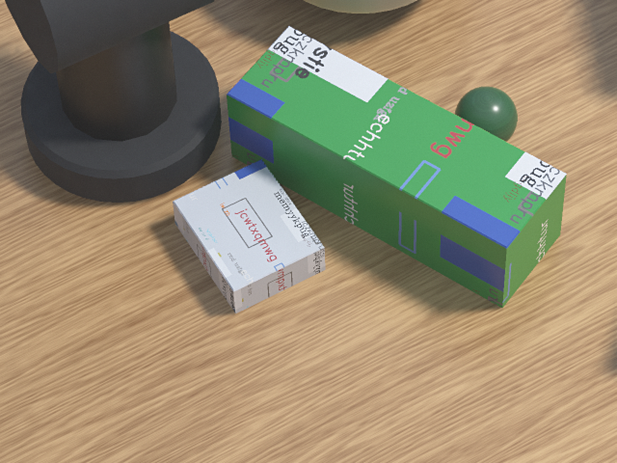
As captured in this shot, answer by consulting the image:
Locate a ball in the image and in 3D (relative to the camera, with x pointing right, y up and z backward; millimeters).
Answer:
(489, 111), at (121, 80, -1608)

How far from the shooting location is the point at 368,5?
165.5 cm

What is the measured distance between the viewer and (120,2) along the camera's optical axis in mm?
1483

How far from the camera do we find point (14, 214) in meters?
1.620

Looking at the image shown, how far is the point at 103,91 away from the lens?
156.6 centimetres

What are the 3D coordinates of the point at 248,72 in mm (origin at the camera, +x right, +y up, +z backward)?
(-40, 105, -1595)

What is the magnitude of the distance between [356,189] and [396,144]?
0.041m

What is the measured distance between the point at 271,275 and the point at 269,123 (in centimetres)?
10.2

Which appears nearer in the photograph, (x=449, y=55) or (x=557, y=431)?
(x=557, y=431)

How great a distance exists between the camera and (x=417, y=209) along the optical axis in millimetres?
1542

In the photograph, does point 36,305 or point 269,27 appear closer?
point 36,305

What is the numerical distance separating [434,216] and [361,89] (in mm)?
108

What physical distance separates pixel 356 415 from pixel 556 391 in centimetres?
12.9

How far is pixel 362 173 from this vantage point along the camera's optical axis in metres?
1.552

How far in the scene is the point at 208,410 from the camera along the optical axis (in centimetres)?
152.7

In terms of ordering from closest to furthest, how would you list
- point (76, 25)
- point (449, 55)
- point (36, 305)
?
point (76, 25), point (36, 305), point (449, 55)

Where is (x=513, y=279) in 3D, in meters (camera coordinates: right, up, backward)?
(0.132, -0.031, -1.554)

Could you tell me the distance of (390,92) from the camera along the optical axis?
5.193 feet
